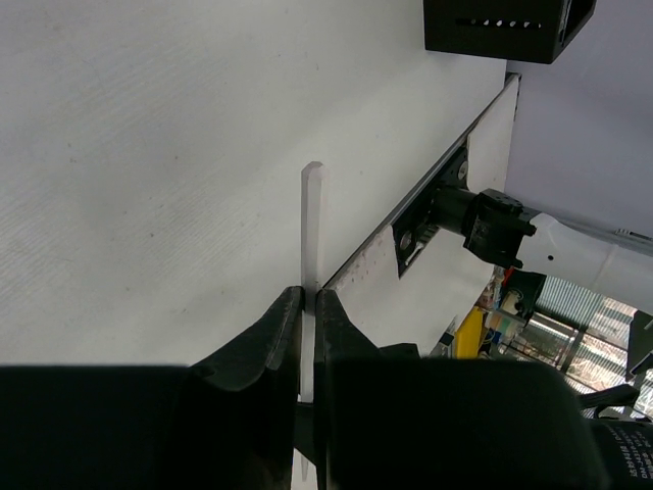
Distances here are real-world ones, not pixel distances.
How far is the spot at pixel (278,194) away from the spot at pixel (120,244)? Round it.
5 inches
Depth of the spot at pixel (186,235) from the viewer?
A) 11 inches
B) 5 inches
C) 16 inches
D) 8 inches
A)
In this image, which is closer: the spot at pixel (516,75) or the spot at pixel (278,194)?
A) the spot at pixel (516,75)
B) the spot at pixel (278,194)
B)
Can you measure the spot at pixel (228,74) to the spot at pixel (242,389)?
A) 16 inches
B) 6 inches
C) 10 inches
C)
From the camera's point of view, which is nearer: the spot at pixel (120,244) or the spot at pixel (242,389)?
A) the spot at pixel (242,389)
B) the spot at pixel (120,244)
A)
